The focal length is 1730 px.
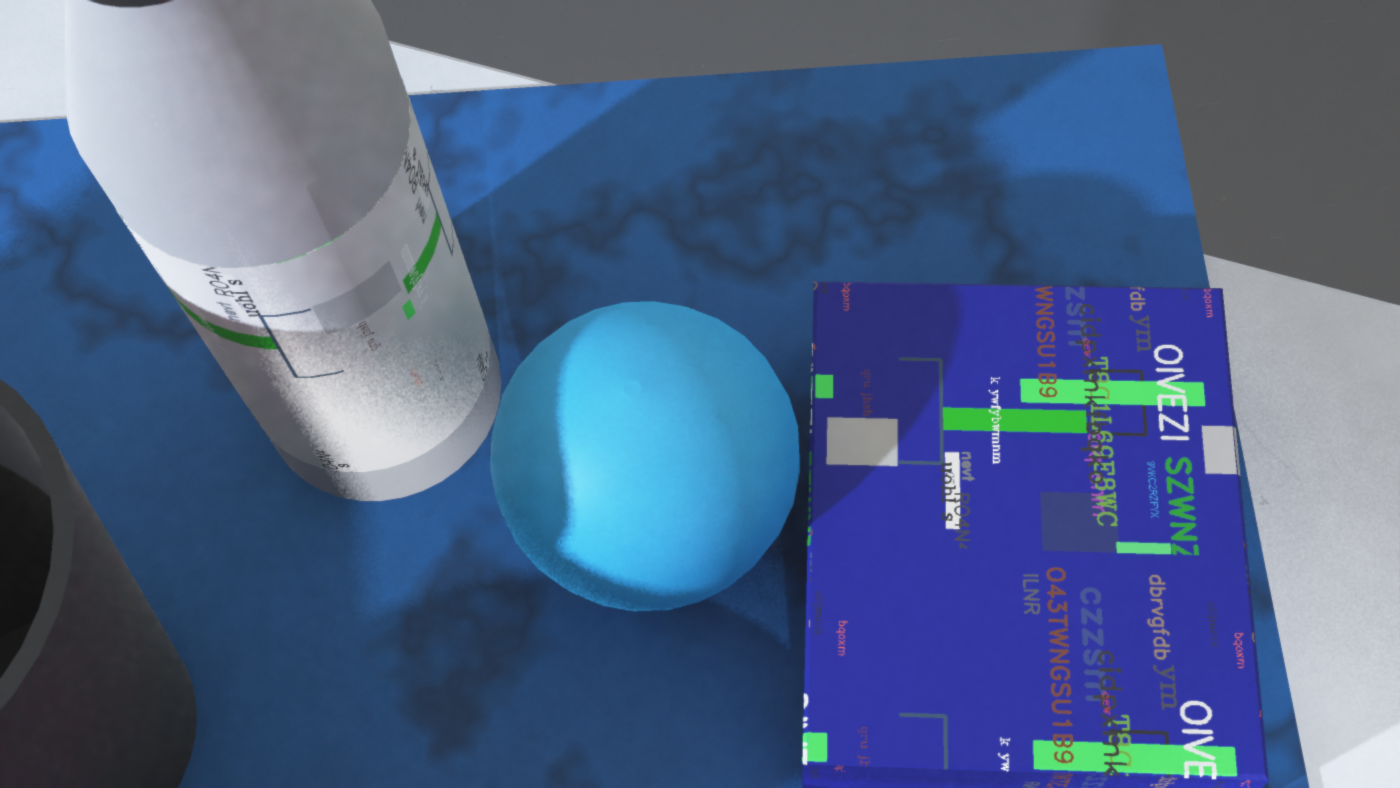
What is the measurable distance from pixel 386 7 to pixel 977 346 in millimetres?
1215

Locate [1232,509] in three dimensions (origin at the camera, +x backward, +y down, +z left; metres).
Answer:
(-0.310, 0.021, -0.095)

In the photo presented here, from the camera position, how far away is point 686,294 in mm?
366

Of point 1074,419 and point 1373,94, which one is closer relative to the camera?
point 1074,419

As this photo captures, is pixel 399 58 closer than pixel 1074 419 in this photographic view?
No

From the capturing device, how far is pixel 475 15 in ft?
4.753

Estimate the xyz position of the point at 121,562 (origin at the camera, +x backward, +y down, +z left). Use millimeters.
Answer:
(-285, 28, 95)

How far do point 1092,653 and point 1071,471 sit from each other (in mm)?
34

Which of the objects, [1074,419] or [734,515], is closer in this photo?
[734,515]

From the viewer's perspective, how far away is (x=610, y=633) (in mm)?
334

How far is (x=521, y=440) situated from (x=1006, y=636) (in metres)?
0.091

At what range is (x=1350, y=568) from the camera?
33.4 cm

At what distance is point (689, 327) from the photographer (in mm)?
305

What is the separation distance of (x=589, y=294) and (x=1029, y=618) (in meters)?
0.119

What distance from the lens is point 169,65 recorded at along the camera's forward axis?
23.3 cm

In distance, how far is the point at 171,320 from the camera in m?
0.370

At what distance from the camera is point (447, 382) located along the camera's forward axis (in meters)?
0.324

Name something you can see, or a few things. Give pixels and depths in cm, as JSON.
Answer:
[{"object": "box", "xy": [1026, 541], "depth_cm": 31.0}]
